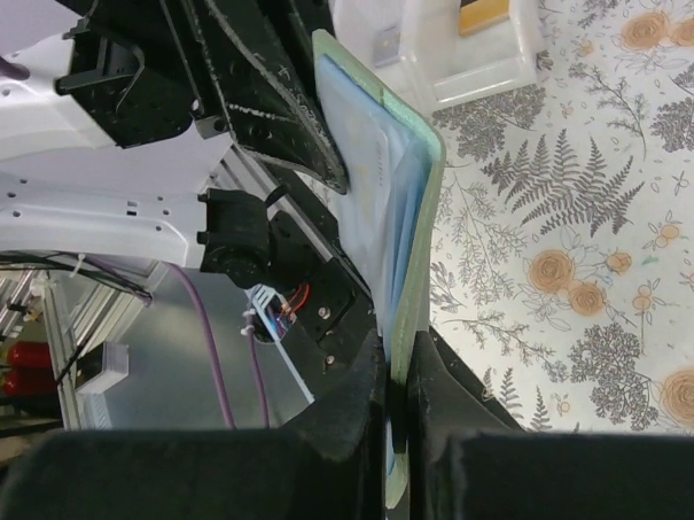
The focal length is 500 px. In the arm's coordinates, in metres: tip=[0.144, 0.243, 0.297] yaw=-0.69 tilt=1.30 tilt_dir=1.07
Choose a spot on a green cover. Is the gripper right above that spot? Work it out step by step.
Green cover: pixel (415, 253)
Where the gripper would land: (623, 418)
Error right in the image ~ 0.024 m (measured parallel to the ground, though from here the point appears left of the landing spot)
Error up in the image ~ 0.012 m
Image right, in the arm's axes = (cos(yaw), sin(yaw)) = (cos(-0.69), sin(-0.69)) = (0.771, -0.637)
Image up, in the arm's axes = (-sin(yaw), cos(yaw)) = (0.637, 0.771)
Move = error right * image right + error up * image up = 0.024 * (0.771, -0.637) + 0.012 * (0.637, 0.771) = (0.026, -0.006) m
Target = tip + move = (0.144, 0.243) + (0.026, -0.006) = (0.170, 0.237) m
Distance to move = sqrt(0.026**2 + (-0.006)**2) = 0.027 m
Lined up (within 0.02 m)? 0.027 >= 0.02, so no
